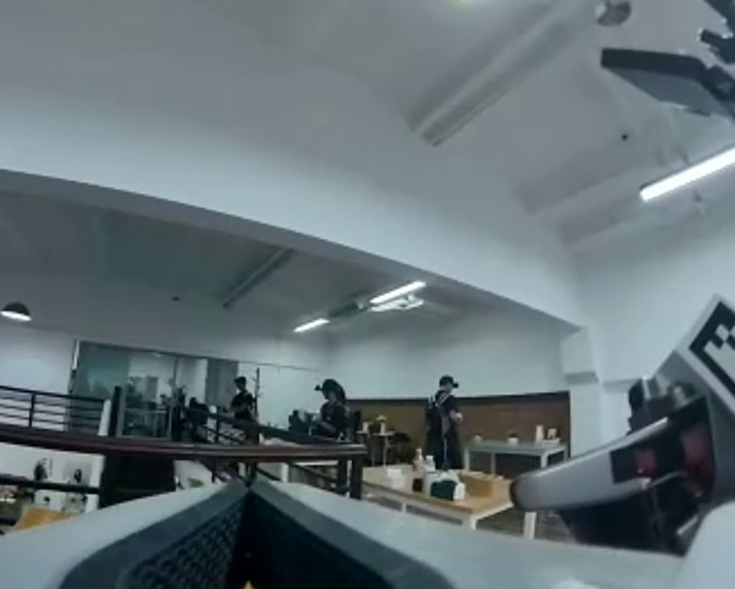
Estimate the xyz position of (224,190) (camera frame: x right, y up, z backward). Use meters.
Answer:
(-0.742, 0.579, -1.693)

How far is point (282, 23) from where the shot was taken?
7.010 ft

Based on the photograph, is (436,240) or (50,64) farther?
(436,240)

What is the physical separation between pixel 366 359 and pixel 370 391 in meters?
0.587

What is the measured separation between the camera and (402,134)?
2.934 m

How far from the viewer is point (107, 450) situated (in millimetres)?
1036

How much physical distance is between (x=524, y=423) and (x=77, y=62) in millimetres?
6158

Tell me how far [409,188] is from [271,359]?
4.171m

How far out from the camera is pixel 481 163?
3630mm

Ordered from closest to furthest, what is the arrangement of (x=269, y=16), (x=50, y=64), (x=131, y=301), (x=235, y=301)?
(x=50, y=64), (x=269, y=16), (x=131, y=301), (x=235, y=301)

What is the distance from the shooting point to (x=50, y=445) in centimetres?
89.6

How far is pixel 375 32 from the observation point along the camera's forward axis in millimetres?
2336

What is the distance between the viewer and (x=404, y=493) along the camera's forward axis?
185.7cm

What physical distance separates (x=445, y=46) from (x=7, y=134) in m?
3.015

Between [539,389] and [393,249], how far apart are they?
3699 mm

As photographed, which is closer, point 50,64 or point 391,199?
point 50,64

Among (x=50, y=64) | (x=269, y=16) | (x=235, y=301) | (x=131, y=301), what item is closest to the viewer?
(x=50, y=64)

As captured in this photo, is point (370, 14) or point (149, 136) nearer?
point (149, 136)

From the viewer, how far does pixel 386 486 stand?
194.6 centimetres

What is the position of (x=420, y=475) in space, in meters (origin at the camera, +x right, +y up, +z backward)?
(0.358, -1.045, -1.930)

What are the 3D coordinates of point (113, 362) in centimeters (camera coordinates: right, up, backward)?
(-434.1, -118.0, -474.3)

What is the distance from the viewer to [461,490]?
1720mm

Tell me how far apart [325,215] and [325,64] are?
1421 mm
